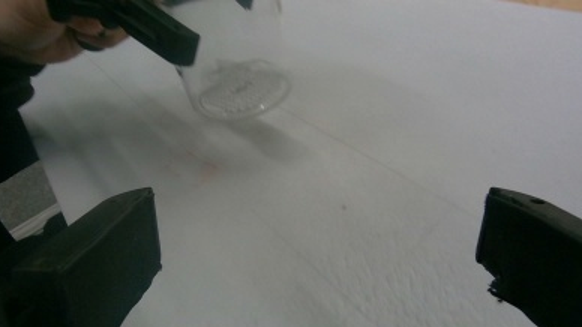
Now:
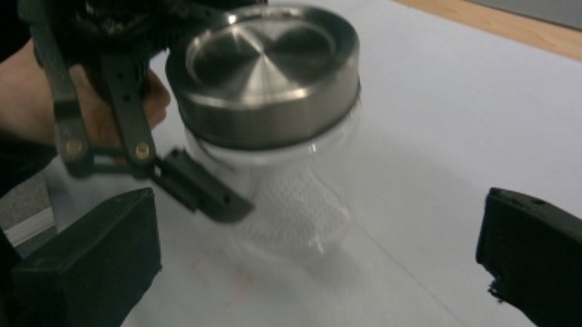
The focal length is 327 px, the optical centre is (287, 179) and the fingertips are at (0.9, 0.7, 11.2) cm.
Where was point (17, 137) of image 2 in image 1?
[5, 47]
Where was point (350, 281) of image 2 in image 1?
[299, 156]
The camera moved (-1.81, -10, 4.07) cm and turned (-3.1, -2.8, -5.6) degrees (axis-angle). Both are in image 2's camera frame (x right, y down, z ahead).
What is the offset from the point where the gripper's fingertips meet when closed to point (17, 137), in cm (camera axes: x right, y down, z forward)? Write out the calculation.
In image 1: (5, 47)
Lens distortion: small
Corrected for the turn = (5, 47) rotated by (3.1, 2.8, 5.6) degrees = (40, 6)
Shift in y = 6 - 137 = -131 px
Pixels from centre = 6 - 179 = -173 px
Depth = (focal length * move down - pixels from centre * move ahead) / shift = (327 * (-10) - (-173) * 4.07) / (-131) = (-3270 - (-704.11)) / (-131) = -2565.89 / (-131) = 19.6 cm
Right of the camera: about -16.4 cm
Down from the camera: about -2.6 cm
Offset = (right, down, depth) - fingertips = (-16.4, -2.6, 19.6) - (0.9, 0.7, 11.2) = (-17.3, -3.3, 8.4) cm
Between the fingers? no
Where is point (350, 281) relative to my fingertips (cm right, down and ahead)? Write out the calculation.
In image 1: (299, 156)
Lens distortion: small
Corrected for the turn = (299, 156) rotated by (3.1, 2.8, 5.6) degrees = (318, 140)
Shift in y = 140 - 281 = -141 px
Pixels from centre = 140 - 179 = -39 px
Depth = (focal length * move down - pixels from centre * move ahead) / shift = (327 * (-10) - (-39) * 4.07) / (-141) = (-3270 - (-158.73)) / (-141) = -3111.27 / (-141) = 22.1 cm
Right of the camera = (x - centre x) * depth / focal length = (350 - 287) * 22.1 / 327 = 4.3 cm
Down from the camera = (y - centre y) * depth / focal length = (281 - 179) * 22.1 / 327 = 6.9 cm
Offset = (right, down, depth) - fingertips = (4.3, 6.9, 22.1) - (0.9, 0.7, 11.2) = (3.4, 6.2, 10.9) cm
Between the fingers? no
